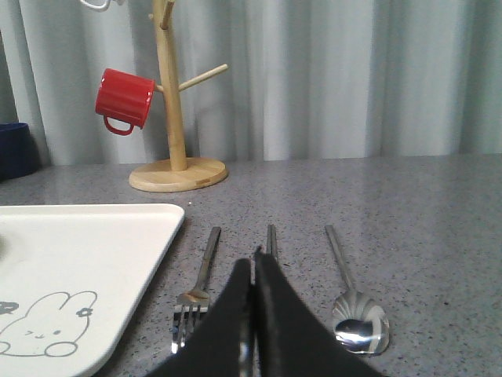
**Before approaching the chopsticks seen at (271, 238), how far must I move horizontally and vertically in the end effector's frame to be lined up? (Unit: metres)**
right: 0.018 meters, down: 0.123 meters

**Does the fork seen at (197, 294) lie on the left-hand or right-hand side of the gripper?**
left

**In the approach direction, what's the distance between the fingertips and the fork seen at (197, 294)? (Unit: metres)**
approx. 0.132 meters

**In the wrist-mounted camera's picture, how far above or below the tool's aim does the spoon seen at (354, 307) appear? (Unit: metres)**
down: 0.109 meters

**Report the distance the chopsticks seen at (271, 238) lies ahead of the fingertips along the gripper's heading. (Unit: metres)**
approx. 0.249 meters

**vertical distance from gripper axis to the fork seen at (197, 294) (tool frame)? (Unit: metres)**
down: 0.103 meters

